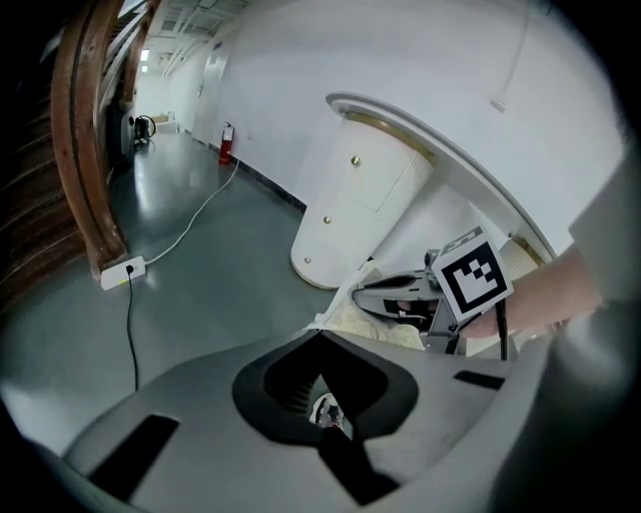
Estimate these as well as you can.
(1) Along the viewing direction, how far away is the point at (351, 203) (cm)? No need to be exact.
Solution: 48 cm from the camera.
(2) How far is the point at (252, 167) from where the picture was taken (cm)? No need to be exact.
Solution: 138 cm or so.
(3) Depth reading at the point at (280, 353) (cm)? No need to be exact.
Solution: Maybe 7 cm.
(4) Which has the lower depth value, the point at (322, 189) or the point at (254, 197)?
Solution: the point at (322, 189)
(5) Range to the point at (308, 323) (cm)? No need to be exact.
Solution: That's 62 cm.
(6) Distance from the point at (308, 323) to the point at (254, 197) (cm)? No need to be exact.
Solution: They're about 108 cm apart.
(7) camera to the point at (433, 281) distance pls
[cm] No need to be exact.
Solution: The point at (433, 281) sits about 14 cm away.
